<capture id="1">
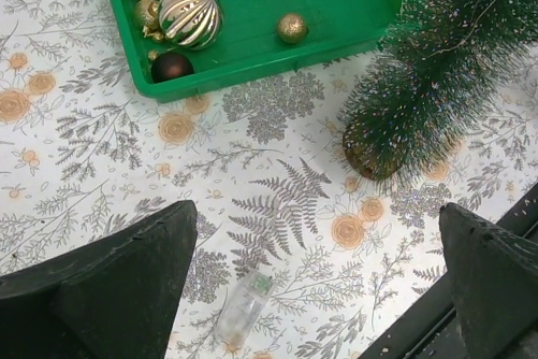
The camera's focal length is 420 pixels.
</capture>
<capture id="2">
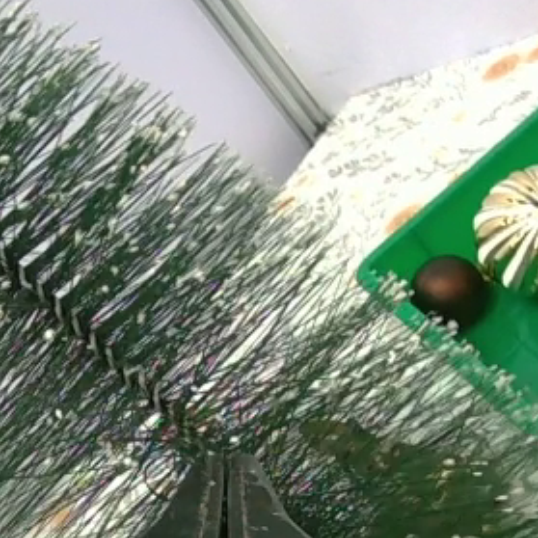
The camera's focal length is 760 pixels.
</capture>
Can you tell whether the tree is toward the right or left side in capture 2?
Left
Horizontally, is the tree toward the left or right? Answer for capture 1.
Right
